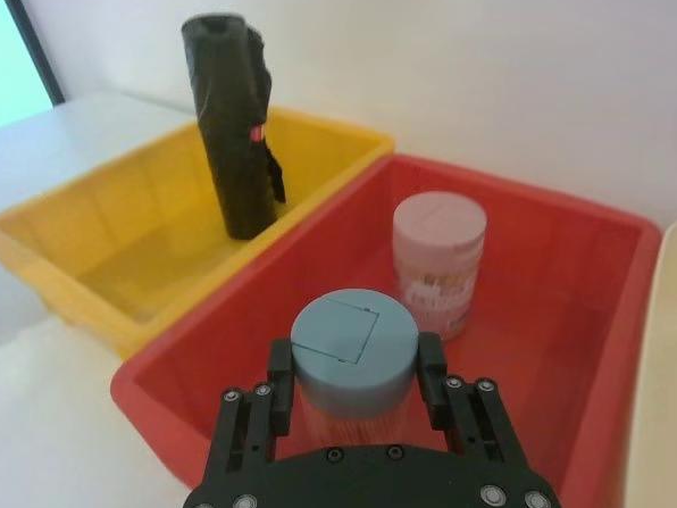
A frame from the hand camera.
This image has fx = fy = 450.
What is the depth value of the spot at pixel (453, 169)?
30 cm from the camera.
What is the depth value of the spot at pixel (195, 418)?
23 cm from the camera.
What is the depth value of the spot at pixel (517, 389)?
25 cm from the camera.
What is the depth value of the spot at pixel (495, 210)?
29 cm from the camera.
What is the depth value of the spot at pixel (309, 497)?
10 cm from the camera.
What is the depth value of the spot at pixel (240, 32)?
27 cm from the camera.
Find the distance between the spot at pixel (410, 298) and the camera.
Close to 25 cm.
